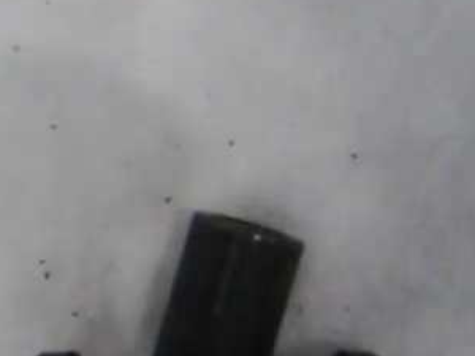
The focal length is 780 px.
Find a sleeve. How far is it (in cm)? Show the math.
Pixel: (217, 333)
Edge pixels: (163, 320), (272, 352)
Apparent span = sqrt((272 - 163)^2 + (352 - 320)^2) = 114 px
Real span: about 1.7 cm
Depth = focal length * real span / apparent span = 780 * 1.7 / 114 = 11.6 cm
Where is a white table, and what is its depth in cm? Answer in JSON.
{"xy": [452, 43], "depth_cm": 11.9}
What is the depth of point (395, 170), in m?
0.12
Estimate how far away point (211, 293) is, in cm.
11.2
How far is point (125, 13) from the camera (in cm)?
12.8
